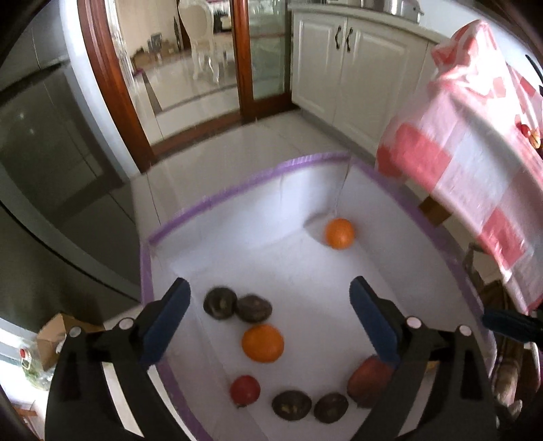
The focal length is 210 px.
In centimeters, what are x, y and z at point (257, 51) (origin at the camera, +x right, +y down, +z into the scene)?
(-8.6, -107.7, 98.2)

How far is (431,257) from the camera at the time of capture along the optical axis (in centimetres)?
16.9

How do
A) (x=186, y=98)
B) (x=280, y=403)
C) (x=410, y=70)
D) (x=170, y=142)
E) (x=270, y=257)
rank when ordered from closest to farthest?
(x=280, y=403) → (x=270, y=257) → (x=410, y=70) → (x=170, y=142) → (x=186, y=98)

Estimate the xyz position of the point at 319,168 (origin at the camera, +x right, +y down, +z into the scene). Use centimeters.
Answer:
(5.4, -6.1, 22.3)

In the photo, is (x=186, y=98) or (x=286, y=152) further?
(x=186, y=98)

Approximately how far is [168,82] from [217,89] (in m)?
1.061

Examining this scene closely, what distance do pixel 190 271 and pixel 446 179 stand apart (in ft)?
0.915

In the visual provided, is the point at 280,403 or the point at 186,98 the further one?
the point at 186,98

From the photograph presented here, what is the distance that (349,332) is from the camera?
8.53 inches

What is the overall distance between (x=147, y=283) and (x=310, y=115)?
54.77 inches

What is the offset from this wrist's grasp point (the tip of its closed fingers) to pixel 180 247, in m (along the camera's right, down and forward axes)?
(-0.092, -0.010, 0.068)

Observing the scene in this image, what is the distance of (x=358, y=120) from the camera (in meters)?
0.882

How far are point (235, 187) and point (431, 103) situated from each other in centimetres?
19.4

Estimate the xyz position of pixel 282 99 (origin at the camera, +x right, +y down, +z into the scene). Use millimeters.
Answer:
(86, -886, 1312)

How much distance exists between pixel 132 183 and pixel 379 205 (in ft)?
4.087

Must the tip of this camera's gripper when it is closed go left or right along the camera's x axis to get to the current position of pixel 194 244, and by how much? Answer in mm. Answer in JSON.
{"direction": "left", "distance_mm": 79}

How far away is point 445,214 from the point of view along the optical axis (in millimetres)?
191

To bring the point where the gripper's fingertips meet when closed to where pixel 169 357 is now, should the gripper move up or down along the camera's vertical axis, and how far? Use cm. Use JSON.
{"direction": "down", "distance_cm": 6.6}

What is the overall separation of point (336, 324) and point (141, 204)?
41.46 inches

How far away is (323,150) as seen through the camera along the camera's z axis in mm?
1096

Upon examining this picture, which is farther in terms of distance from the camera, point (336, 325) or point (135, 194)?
point (135, 194)

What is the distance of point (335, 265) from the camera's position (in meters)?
0.265

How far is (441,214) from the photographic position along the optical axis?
19.6 centimetres

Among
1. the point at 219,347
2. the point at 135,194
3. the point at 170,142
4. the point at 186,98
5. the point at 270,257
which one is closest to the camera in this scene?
the point at 219,347

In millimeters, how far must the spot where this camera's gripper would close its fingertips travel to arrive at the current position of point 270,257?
143

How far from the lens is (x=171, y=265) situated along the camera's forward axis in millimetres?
207

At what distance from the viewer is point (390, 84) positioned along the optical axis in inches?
23.85
